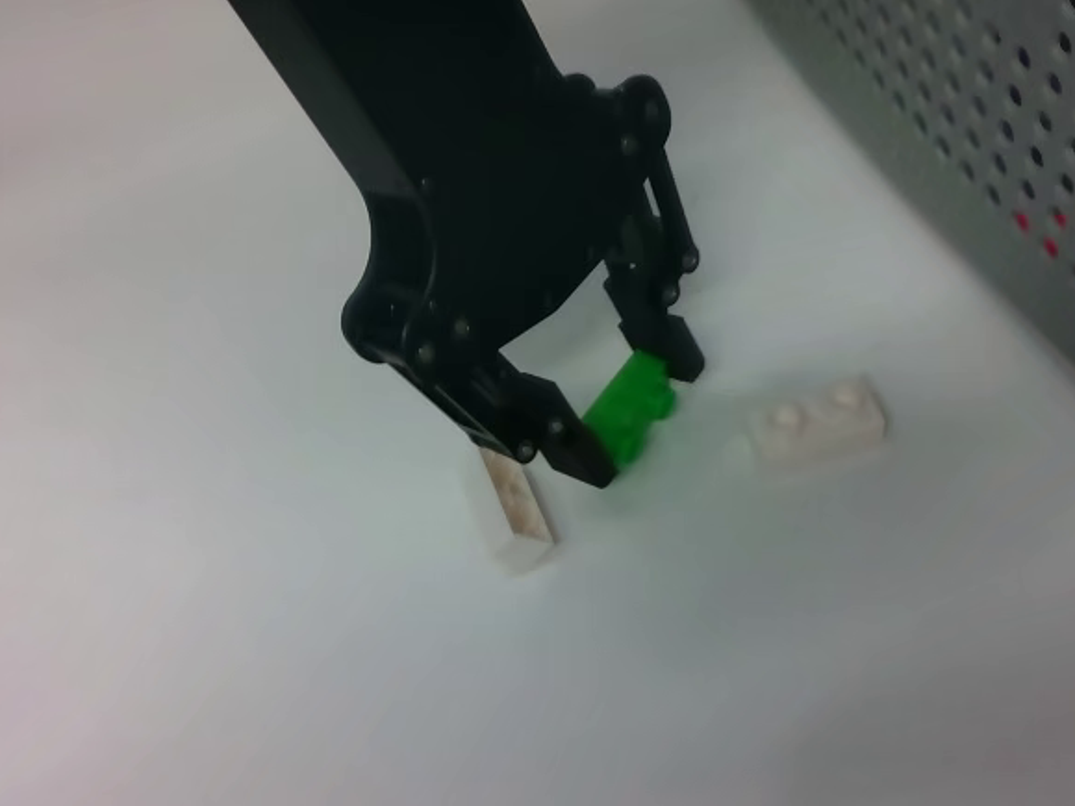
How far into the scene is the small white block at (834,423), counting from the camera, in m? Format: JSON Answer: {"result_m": 0.29}
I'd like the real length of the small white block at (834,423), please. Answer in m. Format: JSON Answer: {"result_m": 0.03}
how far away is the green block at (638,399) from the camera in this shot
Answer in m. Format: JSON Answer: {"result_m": 0.30}
